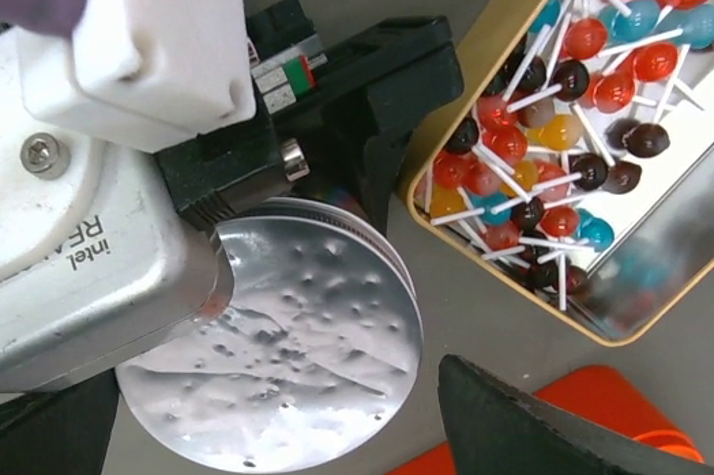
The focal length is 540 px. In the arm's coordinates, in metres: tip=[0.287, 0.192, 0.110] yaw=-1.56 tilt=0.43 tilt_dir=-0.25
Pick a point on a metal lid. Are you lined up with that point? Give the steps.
Metal lid: pixel (305, 366)
Where the gripper would land: (278, 369)
Offset right in the image ≈ 0.008 m
Offset up in the image ≈ 0.001 m
Image right, in the arm's axes = (cos(yaw), sin(yaw)) = (cos(-1.56), sin(-1.56)) = (0.011, -1.000)
Image up, in the arm's axes = (-sin(yaw), cos(yaw)) = (1.000, 0.011)
Move = offset right × image right + offset up × image up = 0.008 × (0.011, -1.000) + 0.001 × (1.000, 0.011) = (0.001, -0.008) m
New position = tip + move = (0.287, 0.192) + (0.001, -0.008) = (0.288, 0.184) m
Distance to move = √(0.001² + (-0.008)²) = 0.008 m
Lined up (within 0.02 m)? 0.008 < 0.02, so yes
